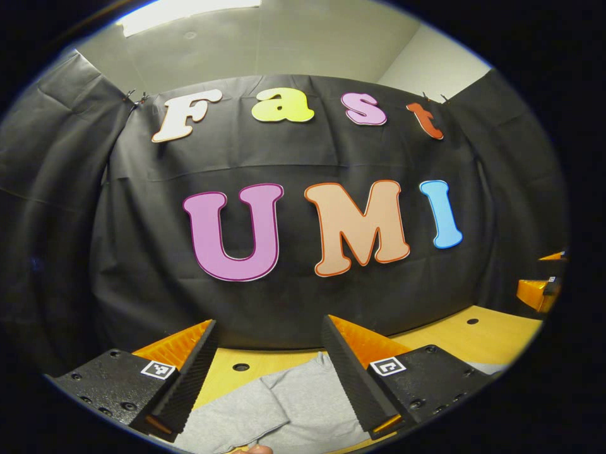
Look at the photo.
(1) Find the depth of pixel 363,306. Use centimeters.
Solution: Its depth is about 60.7 cm.
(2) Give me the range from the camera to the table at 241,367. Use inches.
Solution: About 18.0 in from the camera.
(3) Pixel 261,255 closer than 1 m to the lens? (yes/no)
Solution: yes
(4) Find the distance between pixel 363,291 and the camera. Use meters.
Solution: I'd say 0.613 m.
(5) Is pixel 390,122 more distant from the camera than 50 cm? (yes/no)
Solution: yes
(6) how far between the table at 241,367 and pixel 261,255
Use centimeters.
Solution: Around 41.8 cm, point to point.
